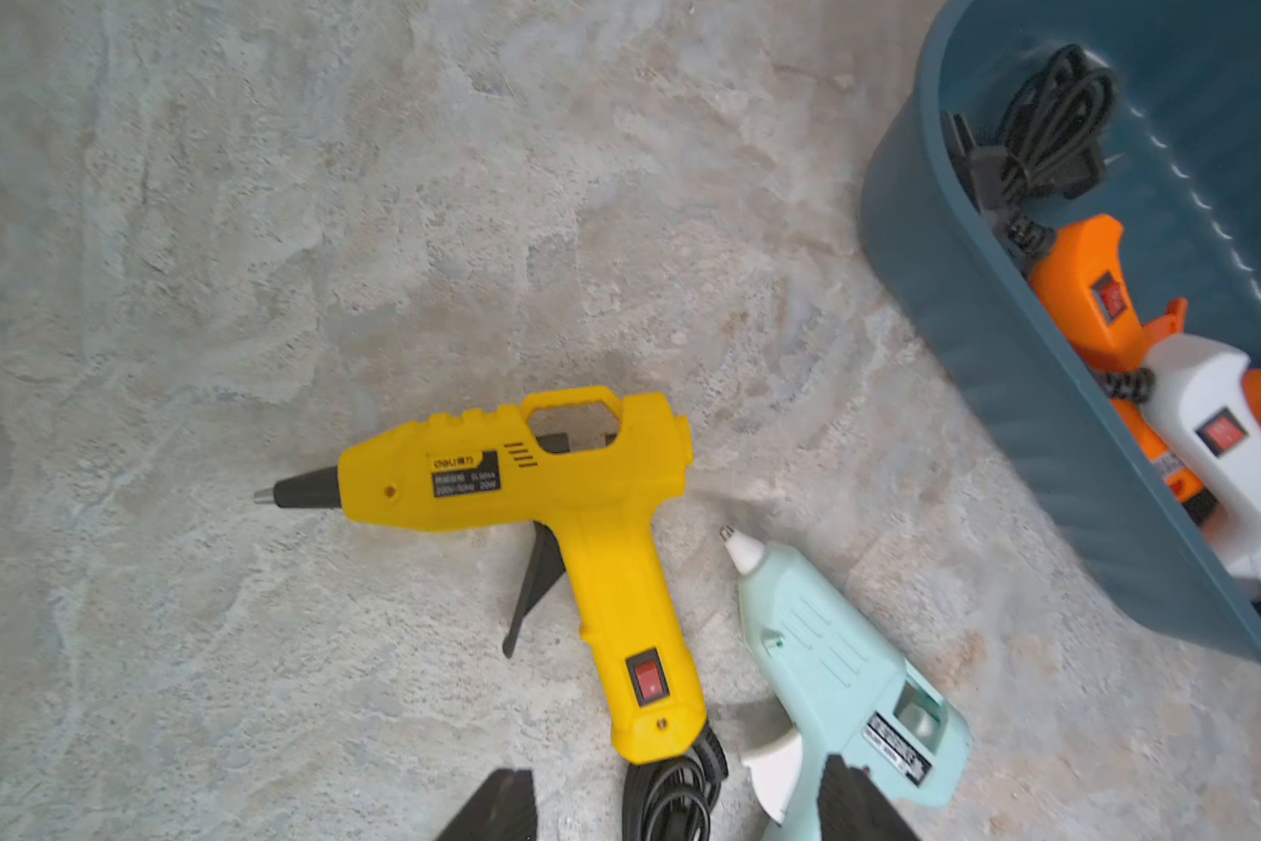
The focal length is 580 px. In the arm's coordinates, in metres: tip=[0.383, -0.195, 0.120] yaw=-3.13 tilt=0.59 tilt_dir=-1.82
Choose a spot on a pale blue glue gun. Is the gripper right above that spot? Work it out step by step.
Pale blue glue gun: at (867, 709)
Where the gripper would land: (634, 659)
Error right in the picture ≈ 0.076 m
Error up in the picture ≈ -0.017 m
Picture right, in the arm's axes = (cos(yaw), sin(yaw)) = (cos(-3.13), sin(-3.13)) = (-1.000, -0.012)
Picture up, in the arm's axes = (-sin(yaw), cos(yaw)) = (0.012, -1.000)
Move = error right * picture right + error up * picture up = 0.076 * (-1.000, -0.012) + (-0.017) * (0.012, -1.000) = (-0.076, 0.016) m
Target = tip + move = (0.383, -0.195) + (-0.076, 0.016) = (0.307, -0.179) m
Distance to move = sqrt((-0.076)^2 + 0.016^2) = 0.078 m
Lined up (within 0.02 m)? 0.078 >= 0.02, so no
